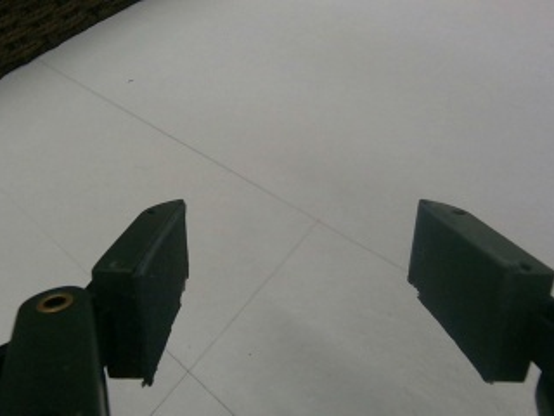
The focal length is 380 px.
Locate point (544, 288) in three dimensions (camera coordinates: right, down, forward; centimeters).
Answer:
(4.8, 1.5, 6.9)

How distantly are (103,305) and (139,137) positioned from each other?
7.57 inches

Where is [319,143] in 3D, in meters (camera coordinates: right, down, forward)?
(0.025, -0.039, 0.226)

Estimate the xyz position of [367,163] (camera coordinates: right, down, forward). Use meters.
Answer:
(0.051, -0.025, 0.214)

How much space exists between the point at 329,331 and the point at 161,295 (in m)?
0.098

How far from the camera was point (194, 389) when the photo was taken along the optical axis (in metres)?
0.151

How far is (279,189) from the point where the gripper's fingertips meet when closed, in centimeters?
9.7

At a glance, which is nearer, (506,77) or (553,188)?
(553,188)

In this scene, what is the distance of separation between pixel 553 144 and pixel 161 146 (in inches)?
8.91

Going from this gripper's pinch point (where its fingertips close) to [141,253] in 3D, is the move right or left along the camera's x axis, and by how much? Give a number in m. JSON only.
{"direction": "left", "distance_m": 0.032}

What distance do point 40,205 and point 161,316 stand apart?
0.177m

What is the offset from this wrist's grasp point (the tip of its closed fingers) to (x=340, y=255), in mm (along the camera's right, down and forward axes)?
(25, 16, 68)

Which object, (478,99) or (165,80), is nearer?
(478,99)

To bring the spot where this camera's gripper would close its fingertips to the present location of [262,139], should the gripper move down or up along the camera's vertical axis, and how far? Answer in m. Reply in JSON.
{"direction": "up", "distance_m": 0.048}

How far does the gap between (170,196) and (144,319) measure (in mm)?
147

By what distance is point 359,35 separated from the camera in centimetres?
29.0

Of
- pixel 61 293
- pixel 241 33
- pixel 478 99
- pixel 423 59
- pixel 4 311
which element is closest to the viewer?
pixel 61 293

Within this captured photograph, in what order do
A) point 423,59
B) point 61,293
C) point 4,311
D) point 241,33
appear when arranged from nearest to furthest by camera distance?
point 61,293
point 4,311
point 423,59
point 241,33

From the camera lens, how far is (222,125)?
0.793 ft

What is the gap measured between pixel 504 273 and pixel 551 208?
5.92 inches

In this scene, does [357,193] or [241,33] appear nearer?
[357,193]

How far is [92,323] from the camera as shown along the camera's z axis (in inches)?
2.38

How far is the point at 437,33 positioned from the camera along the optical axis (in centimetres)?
28.3

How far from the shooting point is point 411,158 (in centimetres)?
21.3

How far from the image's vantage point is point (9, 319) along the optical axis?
17.4cm

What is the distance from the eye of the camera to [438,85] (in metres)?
0.248

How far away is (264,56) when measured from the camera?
284mm
